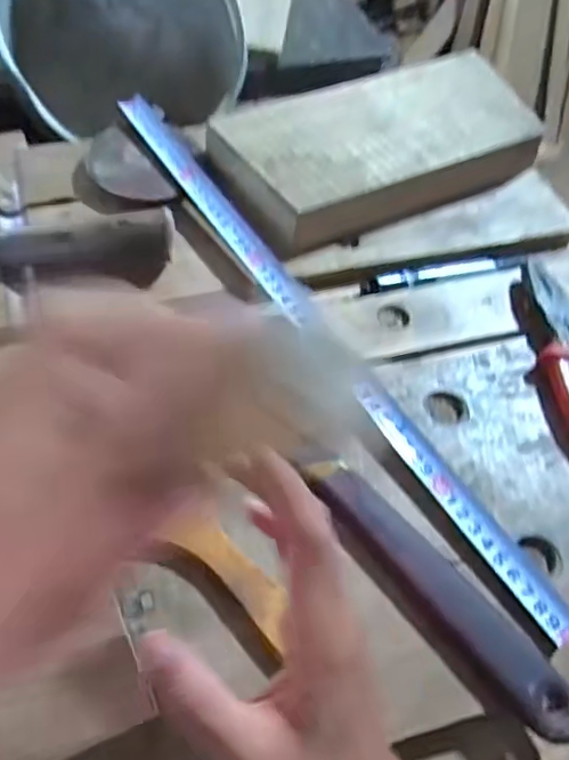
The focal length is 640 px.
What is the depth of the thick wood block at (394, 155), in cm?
52.1
